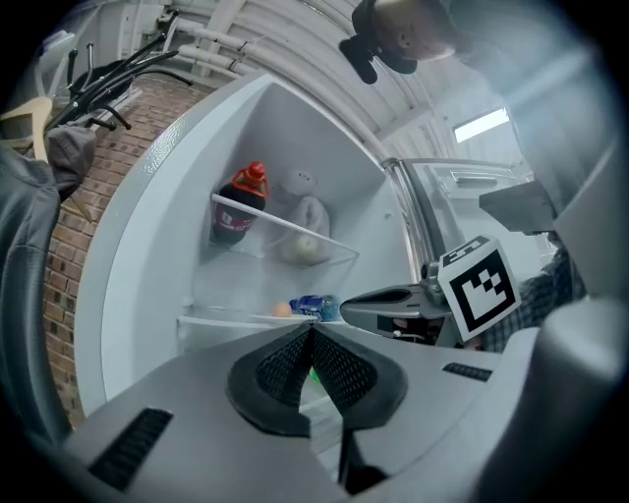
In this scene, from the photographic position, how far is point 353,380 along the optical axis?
5.8cm

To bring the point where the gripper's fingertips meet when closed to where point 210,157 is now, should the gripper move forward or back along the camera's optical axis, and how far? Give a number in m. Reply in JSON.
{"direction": "forward", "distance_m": 0.020}

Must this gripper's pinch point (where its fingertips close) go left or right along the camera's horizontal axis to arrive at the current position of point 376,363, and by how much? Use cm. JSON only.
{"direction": "right", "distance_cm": 1.9}

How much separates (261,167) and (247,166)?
0.21m

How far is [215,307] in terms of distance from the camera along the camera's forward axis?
0.39 metres

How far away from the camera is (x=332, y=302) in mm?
429

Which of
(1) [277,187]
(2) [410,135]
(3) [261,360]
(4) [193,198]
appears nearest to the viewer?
(3) [261,360]

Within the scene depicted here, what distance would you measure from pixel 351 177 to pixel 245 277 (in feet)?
1.58

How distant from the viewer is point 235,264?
1.540 feet

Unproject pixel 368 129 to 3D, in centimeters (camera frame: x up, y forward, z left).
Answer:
(116.9, 114.6, -53.5)

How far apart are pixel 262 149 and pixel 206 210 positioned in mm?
236

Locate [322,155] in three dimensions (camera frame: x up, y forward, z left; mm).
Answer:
(261, 367, -28)

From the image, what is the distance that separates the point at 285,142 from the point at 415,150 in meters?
2.27

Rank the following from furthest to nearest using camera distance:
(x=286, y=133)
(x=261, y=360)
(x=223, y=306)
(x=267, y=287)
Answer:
(x=267, y=287) → (x=223, y=306) → (x=286, y=133) → (x=261, y=360)

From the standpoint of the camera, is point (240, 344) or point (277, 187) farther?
point (277, 187)

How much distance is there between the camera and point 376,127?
4.548 ft

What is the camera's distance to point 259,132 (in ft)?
0.97

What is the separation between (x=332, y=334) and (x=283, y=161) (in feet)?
1.43

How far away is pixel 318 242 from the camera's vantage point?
484 mm

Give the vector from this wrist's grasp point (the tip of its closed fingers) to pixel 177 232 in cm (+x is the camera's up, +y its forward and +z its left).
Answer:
(7.0, 0.1, 13.5)

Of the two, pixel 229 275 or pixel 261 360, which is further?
pixel 229 275

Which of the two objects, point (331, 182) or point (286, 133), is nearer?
point (286, 133)

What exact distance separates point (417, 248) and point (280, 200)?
1.520ft

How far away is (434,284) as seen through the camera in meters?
0.14

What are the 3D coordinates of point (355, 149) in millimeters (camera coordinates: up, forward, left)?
(272, 348, -115)

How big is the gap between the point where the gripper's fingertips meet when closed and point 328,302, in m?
0.33

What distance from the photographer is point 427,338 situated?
11.6 centimetres
